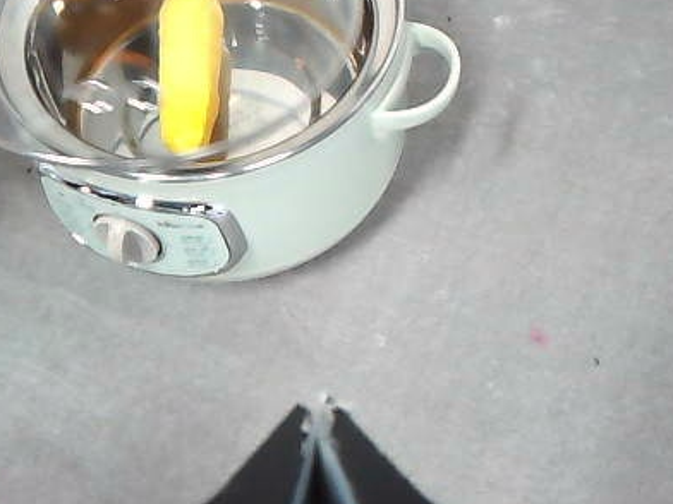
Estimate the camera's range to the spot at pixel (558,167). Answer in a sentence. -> From the lens, the spot at pixel (558,167) is about 54.4 centimeters away.
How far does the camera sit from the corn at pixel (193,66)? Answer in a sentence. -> The distance from the camera to the corn at pixel (193,66) comes out to 47.5 centimeters.
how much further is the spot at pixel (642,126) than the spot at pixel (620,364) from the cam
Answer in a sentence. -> Depth-wise, the spot at pixel (642,126) exceeds the spot at pixel (620,364) by 8.1 centimeters.
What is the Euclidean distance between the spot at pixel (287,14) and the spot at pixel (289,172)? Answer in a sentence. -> Taking depth into account, the spot at pixel (287,14) and the spot at pixel (289,172) are 15.4 centimeters apart.
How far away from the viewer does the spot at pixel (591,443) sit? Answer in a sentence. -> In camera coordinates, the spot at pixel (591,443) has a depth of 45.4 centimeters.
